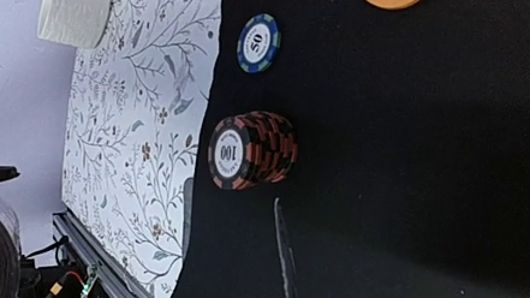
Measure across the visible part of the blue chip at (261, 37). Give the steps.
Physical size ≈ 3.9 cm
Opposite edges: (245, 71), (272, 17)
Size in the image = √((272 - 245)² + (71 - 17)²) = 60 px
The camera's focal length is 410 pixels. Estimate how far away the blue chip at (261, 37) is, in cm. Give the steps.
Depth = focal length × physical size / size in the image = 410 × 3.9 / 60 = 26.6 cm
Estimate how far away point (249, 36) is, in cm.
25.7
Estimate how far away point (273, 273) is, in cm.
23.8
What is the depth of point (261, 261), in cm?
24.5
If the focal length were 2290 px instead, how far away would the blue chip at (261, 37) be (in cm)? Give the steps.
Depth = focal length × physical size / size in the image = 2290 × 3.9 / 60 = 148.8 cm
